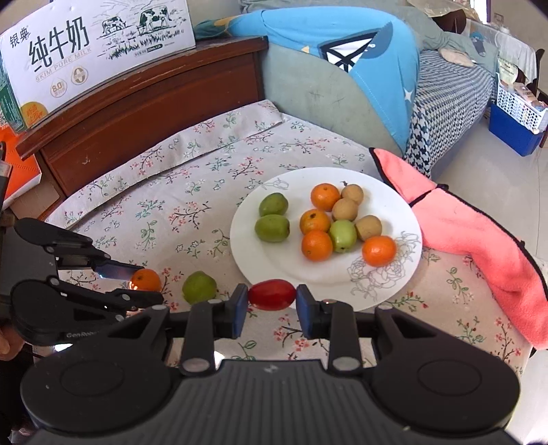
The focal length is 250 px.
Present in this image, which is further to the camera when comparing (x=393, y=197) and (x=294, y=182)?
(x=294, y=182)

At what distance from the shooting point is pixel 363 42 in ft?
0.92

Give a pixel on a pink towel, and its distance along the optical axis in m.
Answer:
(480, 233), 0.195 m

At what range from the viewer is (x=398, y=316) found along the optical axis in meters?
0.08

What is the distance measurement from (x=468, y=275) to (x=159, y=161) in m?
0.46

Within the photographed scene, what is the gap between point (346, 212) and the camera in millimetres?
258

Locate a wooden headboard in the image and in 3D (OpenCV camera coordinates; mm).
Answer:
[144, 113], at (-210, -195, 356)

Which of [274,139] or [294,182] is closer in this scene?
[294,182]

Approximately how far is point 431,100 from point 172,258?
24.23 inches

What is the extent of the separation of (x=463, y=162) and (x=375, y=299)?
1.14m

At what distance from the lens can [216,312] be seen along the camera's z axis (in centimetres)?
9.7

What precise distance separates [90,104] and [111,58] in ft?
0.34

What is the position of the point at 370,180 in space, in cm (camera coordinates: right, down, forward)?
(12.9, -6.4, 30.5)

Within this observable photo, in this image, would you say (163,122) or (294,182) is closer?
(294,182)

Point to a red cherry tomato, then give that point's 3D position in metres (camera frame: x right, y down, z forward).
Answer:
[272,294], at (0.001, 0.034, 0.135)

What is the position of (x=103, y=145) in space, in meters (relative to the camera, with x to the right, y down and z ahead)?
(-0.273, -0.139, 0.335)

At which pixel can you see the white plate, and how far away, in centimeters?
(247, 246), 25.7 centimeters

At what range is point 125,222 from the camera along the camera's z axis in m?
0.33

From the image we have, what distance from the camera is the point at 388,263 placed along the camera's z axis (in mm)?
215

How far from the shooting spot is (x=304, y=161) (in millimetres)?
380

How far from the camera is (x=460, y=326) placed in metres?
0.18

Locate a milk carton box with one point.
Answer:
(85, 45)
